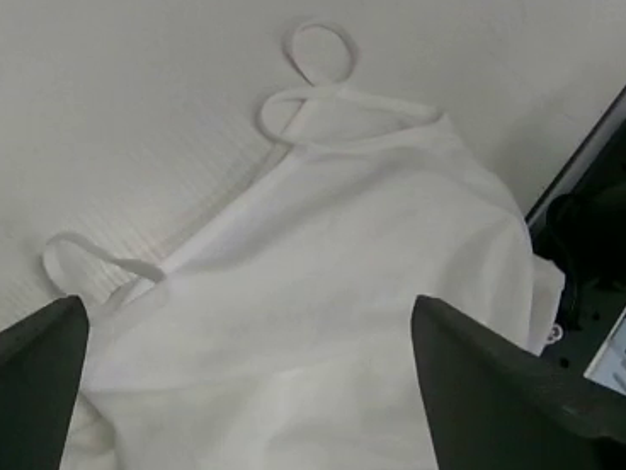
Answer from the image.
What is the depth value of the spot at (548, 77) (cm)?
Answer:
47.0cm
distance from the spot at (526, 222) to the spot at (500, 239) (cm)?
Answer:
5.0cm
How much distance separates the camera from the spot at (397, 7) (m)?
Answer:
0.431m
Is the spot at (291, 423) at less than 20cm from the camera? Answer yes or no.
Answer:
No
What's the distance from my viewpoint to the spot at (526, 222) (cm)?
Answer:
43.3cm
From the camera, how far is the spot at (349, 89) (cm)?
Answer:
40.3cm
